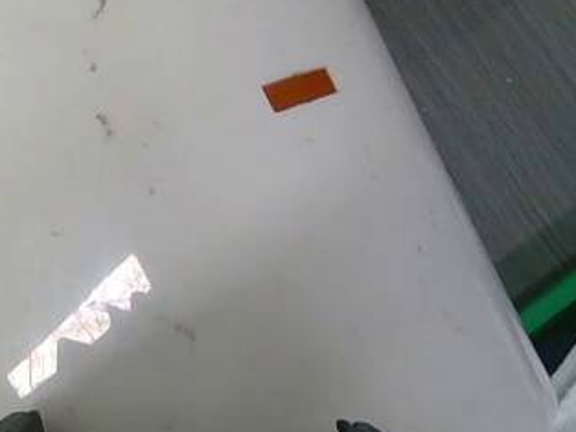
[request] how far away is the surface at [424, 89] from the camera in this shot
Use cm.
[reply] about 41.4 cm
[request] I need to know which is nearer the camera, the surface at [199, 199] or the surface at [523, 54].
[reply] the surface at [199, 199]
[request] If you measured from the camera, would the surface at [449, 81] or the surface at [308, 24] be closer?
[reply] the surface at [308, 24]
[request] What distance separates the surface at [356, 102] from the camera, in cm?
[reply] about 16.5 cm
